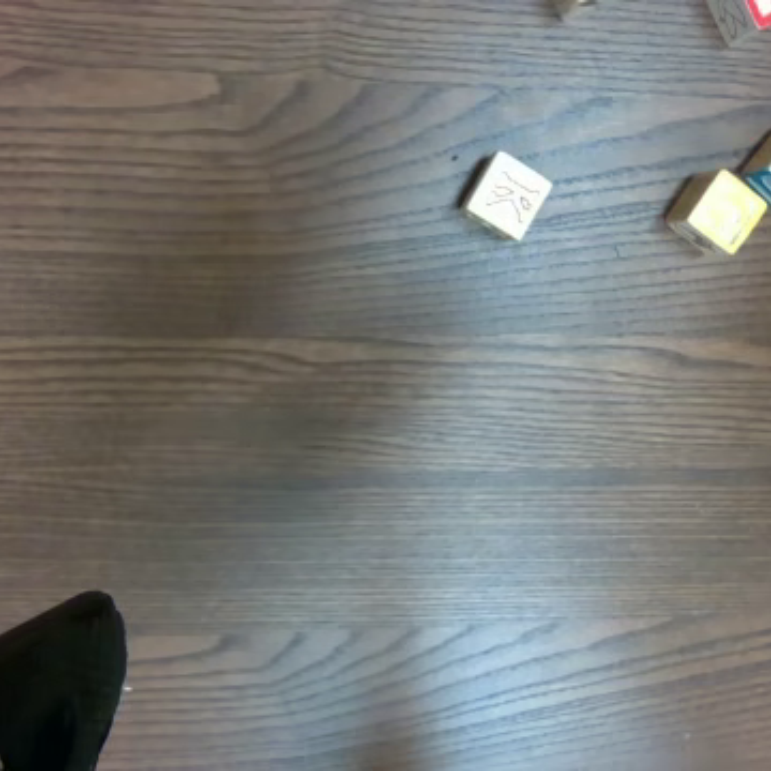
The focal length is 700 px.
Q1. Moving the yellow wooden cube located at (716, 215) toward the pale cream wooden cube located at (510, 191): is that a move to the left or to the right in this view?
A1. left

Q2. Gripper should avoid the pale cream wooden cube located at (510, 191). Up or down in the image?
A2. down

